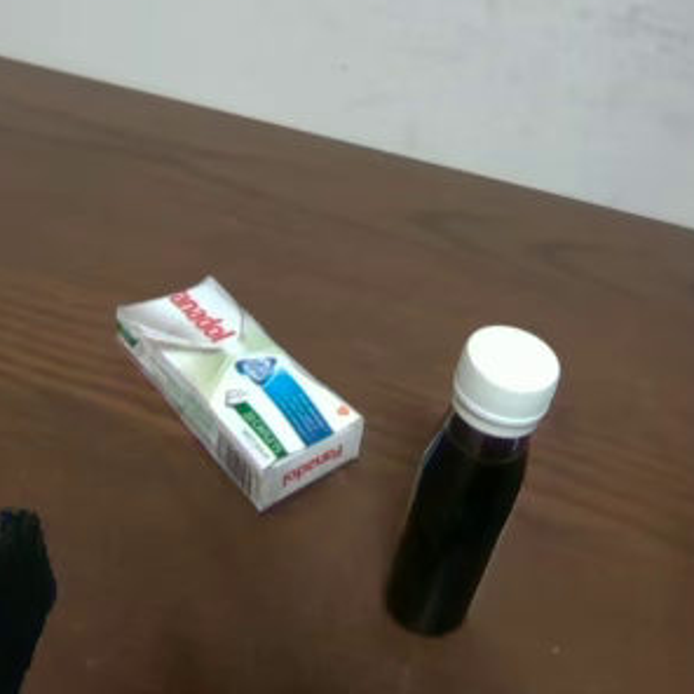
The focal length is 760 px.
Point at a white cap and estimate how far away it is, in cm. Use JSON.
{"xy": [509, 364], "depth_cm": 22.2}
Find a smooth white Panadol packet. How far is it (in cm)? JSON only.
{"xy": [275, 425], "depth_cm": 29.5}
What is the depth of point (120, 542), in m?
0.274
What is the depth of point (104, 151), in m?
0.527
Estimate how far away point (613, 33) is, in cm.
54.3
